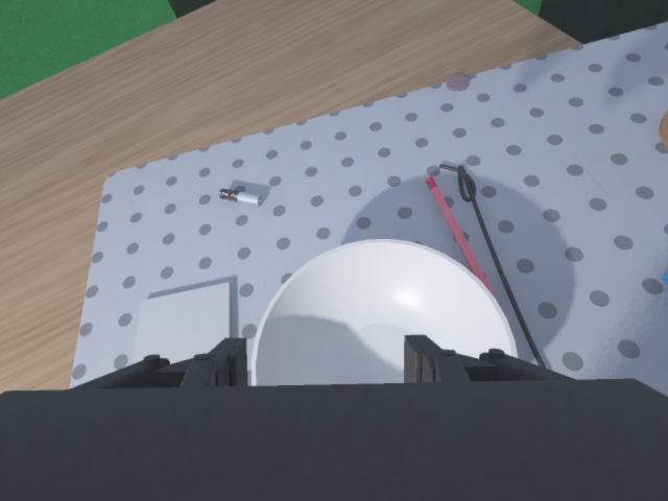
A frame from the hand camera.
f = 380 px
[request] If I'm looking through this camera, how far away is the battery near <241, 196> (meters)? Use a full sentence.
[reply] Looking through the camera, the battery near <241, 196> is about 0.369 m away.
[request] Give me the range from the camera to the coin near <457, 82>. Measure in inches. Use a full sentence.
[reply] The depth of the coin near <457, 82> is 15.9 in.
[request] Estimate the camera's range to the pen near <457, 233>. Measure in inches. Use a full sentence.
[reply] Measured from the camera, the pen near <457, 233> is 12.3 in away.
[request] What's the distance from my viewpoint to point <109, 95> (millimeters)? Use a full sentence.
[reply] In camera coordinates, point <109, 95> has a depth of 510 mm.
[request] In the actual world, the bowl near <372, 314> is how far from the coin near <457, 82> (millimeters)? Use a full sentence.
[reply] Taking depth into account, the bowl near <372, 314> and the coin near <457, 82> are 270 mm apart.
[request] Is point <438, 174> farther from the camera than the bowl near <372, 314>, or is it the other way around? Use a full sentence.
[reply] Seen from the camera, of point <438, 174> and the bowl near <372, 314> the further one is point <438, 174>.
